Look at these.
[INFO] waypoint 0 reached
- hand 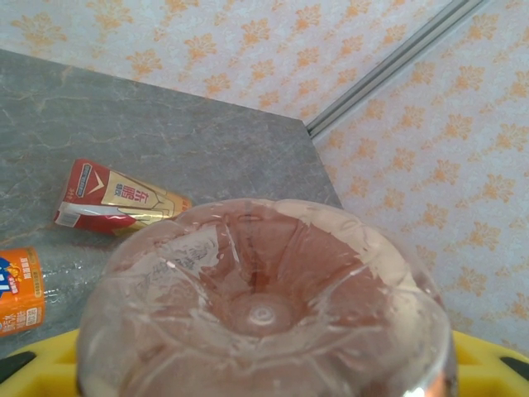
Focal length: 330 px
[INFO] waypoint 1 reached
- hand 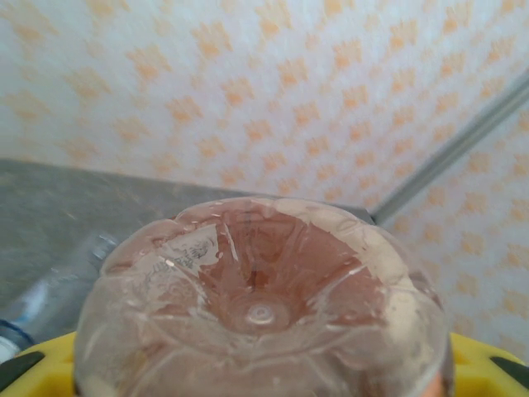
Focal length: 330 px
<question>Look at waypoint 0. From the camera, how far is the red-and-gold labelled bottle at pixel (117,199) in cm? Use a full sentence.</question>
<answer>In camera coordinates, the red-and-gold labelled bottle at pixel (117,199) has a depth of 35.0 cm.</answer>
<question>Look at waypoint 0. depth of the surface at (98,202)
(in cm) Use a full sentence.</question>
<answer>The surface at (98,202) is at a depth of 33.8 cm.</answer>
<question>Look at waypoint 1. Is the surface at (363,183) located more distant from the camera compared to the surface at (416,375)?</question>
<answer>yep</answer>
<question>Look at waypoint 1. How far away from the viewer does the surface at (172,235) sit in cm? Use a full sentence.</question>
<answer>The surface at (172,235) lies at roughly 8.1 cm from the camera.</answer>
